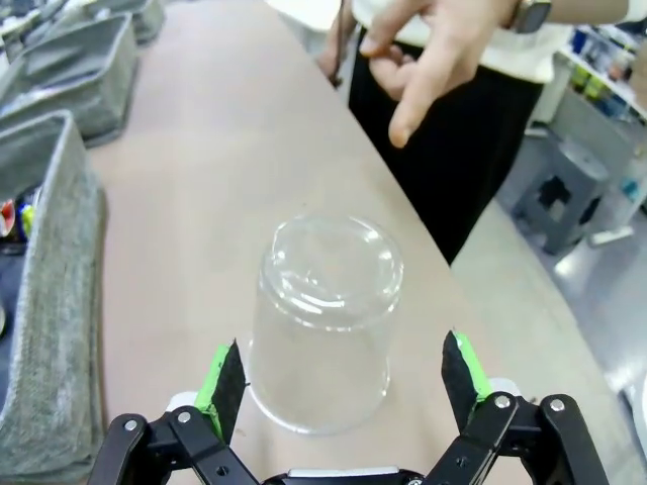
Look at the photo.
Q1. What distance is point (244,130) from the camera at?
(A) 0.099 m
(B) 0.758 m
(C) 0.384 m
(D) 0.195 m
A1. C

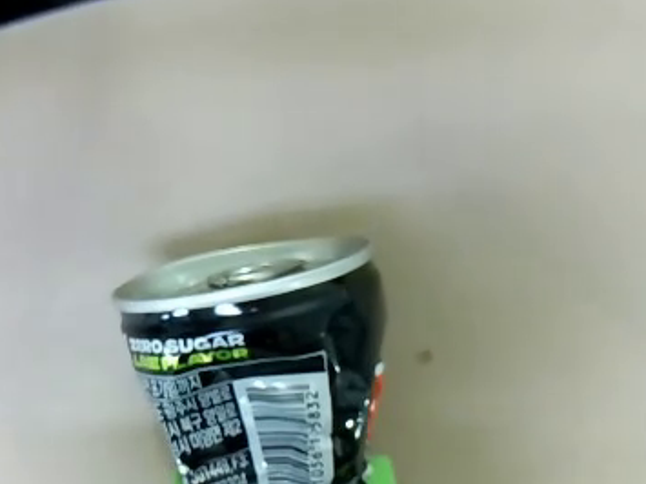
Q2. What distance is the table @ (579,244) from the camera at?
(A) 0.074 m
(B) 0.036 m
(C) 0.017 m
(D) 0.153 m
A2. D

